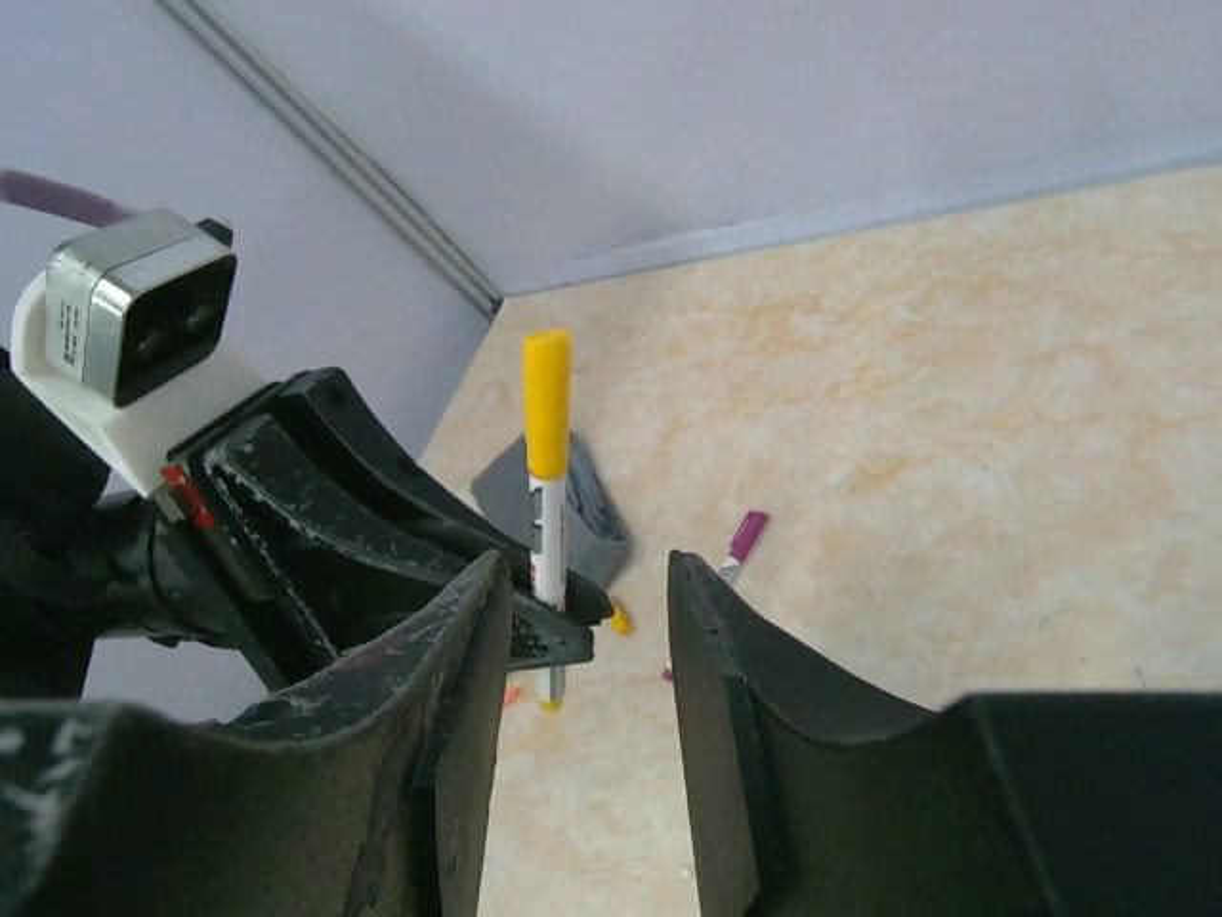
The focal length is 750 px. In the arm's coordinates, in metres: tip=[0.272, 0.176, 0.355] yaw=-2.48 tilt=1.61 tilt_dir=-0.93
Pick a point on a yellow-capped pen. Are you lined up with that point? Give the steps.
Yellow-capped pen: pixel (545, 348)
Where the gripper would land if lowered straight down: (990, 902)
Offset right in the image ≈ -0.008 m
Offset up in the image ≈ 0.060 m
Image right, in the arm's axes = (cos(yaw), sin(yaw)) = (cos(-2.48), sin(-2.48)) = (-0.789, -0.614)
Image up, in the arm's axes = (-sin(yaw), cos(yaw)) = (0.614, -0.789)
Move = offset right × image right + offset up × image up = -0.008 × (-0.789, -0.614) + 0.060 × (0.614, -0.789) = (0.043, -0.042) m
Goal = tip + move = (0.272, 0.176) + (0.043, -0.042) = (0.315, 0.134) m
Length of the move = √(0.043² + (-0.042)²) = 0.060 m
Lined up (within 0.02 m)? 0.060 ≥ 0.02, so no
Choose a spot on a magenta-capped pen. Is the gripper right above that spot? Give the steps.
Magenta-capped pen: pixel (753, 524)
Where the gripper would land if lowered straight down: (990, 902)
Offset right in the image ≈ -0.082 m
Offset up in the image ≈ 0.255 m
Image right, in the arm's axes = (cos(yaw), sin(yaw)) = (cos(-2.48), sin(-2.48)) = (-0.789, -0.614)
Image up, in the arm's axes = (-sin(yaw), cos(yaw)) = (0.614, -0.789)
Move = offset right × image right + offset up × image up = -0.082 × (-0.789, -0.614) + 0.255 × (0.614, -0.789) = (0.221, -0.151) m
Goal = tip + move = (0.272, 0.176) + (0.221, -0.151) = (0.493, 0.025) m
Length of the move = √(0.221² + (-0.151)²) = 0.268 m
Lined up (within 0.02 m)? 0.268 ≥ 0.02, so no
